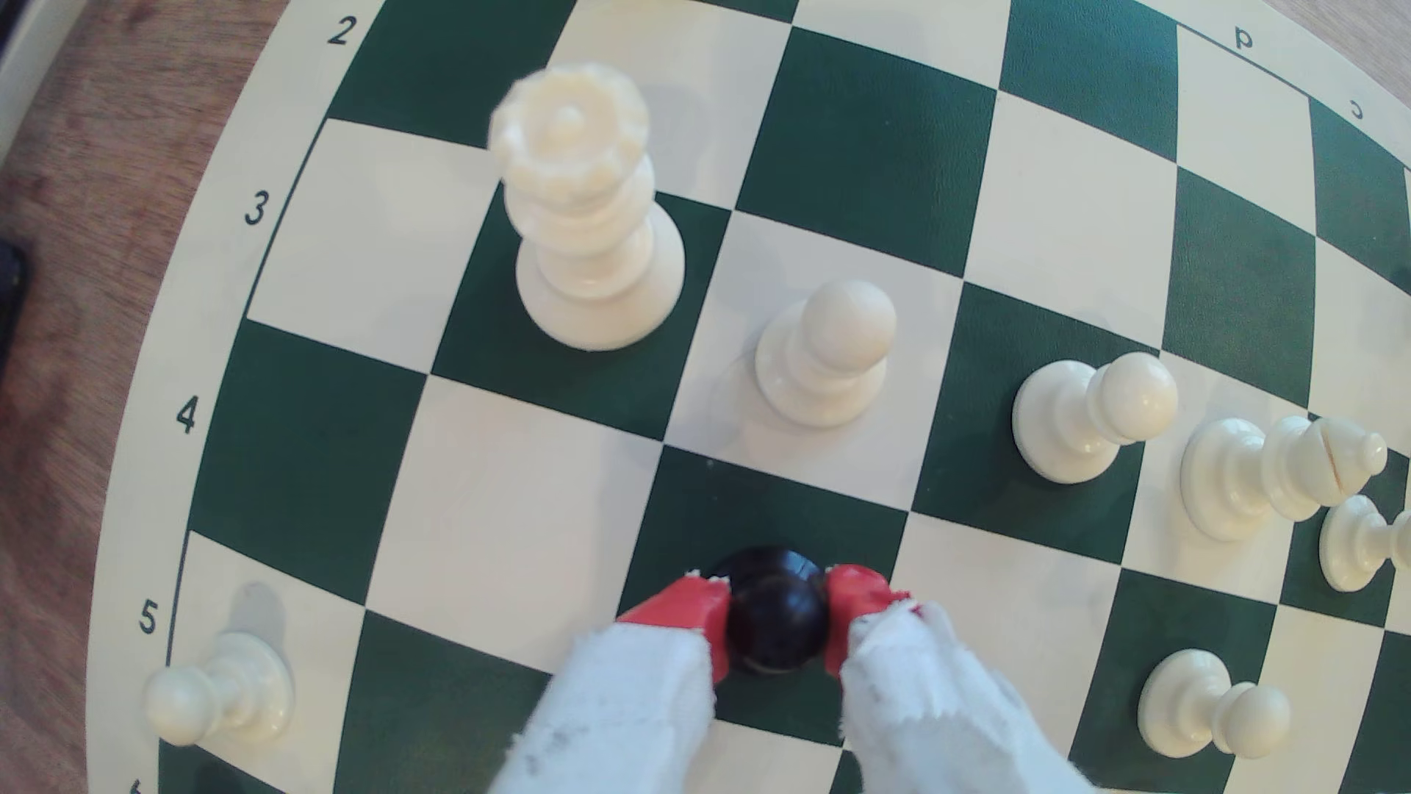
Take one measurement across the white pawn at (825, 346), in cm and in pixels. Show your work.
True size: about 1.8 cm
Opposite edges: (787, 308), (875, 396)
Size in the image = sqrt((875 - 787)^2 + (396 - 308)^2) = 124 px
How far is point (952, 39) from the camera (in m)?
0.144
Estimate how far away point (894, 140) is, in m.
0.140
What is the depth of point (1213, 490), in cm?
12.8
